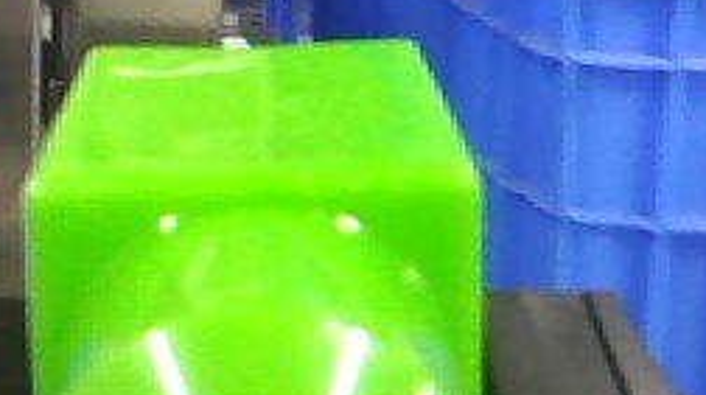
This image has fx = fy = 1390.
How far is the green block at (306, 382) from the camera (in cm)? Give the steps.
True size ≈ 2.9 cm
Opposite edges: (32, 382), (483, 382)
Size in the image = 483 - 32 = 451 px
Distance from the camera = focal length × true size / size in the image = 1390 × 2.9 / 451 = 8.9 cm
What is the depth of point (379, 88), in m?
0.107
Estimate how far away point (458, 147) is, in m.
0.094
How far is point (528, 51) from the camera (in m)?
0.441
